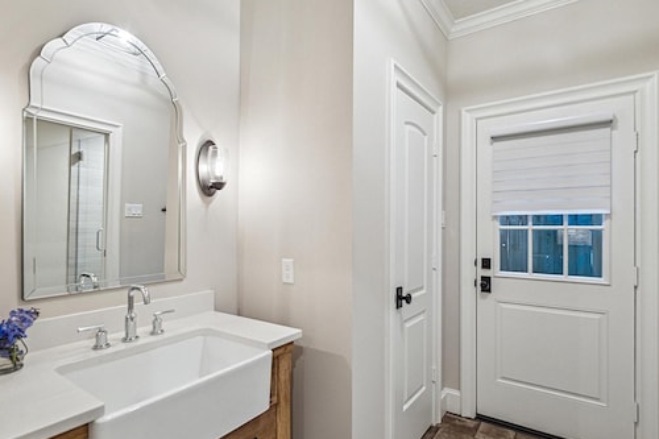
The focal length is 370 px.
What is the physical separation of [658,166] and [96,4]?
9.51 ft

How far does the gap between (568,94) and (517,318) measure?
1.47 meters

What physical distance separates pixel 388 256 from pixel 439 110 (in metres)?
1.27

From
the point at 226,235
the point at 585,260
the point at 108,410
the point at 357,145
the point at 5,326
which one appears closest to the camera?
the point at 5,326

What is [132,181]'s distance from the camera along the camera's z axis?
1.60 m

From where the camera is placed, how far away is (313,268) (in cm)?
176

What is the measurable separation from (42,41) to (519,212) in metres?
2.65

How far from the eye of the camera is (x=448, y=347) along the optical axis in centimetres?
271

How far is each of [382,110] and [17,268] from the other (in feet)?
5.44

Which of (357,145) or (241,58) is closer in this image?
(357,145)

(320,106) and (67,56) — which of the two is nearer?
(67,56)

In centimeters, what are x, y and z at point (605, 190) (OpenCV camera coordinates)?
(164, -17, 228)

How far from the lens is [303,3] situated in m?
1.84

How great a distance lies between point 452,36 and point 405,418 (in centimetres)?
261

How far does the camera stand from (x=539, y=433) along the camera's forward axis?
2.41m

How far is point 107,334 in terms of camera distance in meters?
1.39

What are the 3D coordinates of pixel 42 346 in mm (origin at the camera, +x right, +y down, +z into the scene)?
(-1010, 446, 1245)

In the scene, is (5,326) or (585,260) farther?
(585,260)

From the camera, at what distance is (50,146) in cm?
132

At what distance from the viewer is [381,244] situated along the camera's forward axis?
1.86 m

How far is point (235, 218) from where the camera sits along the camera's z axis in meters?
2.05

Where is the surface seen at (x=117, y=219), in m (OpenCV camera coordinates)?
(-0.90, 0.00, 1.53)

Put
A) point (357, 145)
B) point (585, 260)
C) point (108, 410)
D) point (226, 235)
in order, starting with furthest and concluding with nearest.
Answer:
point (585, 260) > point (226, 235) > point (357, 145) > point (108, 410)
